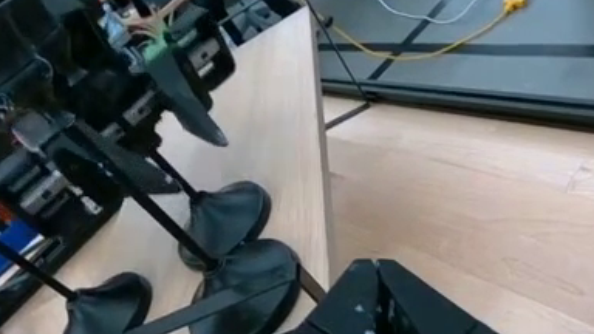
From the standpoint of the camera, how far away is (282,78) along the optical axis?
0.451 m

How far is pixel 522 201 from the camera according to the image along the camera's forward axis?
391 mm

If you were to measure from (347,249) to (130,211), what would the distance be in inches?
7.68

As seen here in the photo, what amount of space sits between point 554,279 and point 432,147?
7.86 inches

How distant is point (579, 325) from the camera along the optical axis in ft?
0.981

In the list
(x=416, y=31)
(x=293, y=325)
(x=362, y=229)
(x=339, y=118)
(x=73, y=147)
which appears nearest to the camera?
(x=293, y=325)

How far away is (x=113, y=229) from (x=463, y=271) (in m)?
0.287

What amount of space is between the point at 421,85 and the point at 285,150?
0.268 metres

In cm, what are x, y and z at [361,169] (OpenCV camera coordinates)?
(7.0, 0.3, 54.1)

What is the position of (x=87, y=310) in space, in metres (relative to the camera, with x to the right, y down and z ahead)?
(-0.126, 0.086, 0.302)

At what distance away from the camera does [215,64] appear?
0.379m

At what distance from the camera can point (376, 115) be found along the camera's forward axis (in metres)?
0.601

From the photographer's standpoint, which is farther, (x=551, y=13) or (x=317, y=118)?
(x=551, y=13)

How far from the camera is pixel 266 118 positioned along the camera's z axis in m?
0.412

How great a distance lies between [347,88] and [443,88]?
0.161 m

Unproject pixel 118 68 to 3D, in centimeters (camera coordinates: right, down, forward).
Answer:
(-11.5, -6.3, 33.1)

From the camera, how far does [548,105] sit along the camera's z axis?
0.429 meters

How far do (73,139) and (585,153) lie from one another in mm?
371

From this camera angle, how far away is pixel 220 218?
31.0 centimetres

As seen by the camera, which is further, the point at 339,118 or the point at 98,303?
the point at 339,118

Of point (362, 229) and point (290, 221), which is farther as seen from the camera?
point (362, 229)

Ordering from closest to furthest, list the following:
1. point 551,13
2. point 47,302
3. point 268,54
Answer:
point 268,54
point 47,302
point 551,13

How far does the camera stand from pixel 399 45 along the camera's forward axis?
8.473ft
